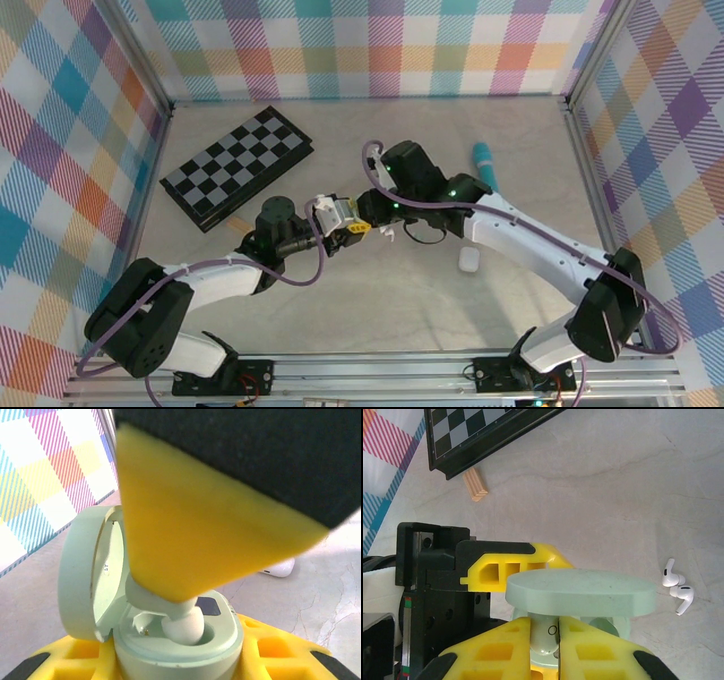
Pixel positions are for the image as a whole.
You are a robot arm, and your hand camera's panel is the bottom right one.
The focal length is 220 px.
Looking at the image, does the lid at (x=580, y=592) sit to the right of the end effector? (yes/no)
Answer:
yes
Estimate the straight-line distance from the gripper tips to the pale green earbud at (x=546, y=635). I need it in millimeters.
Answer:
around 7 mm
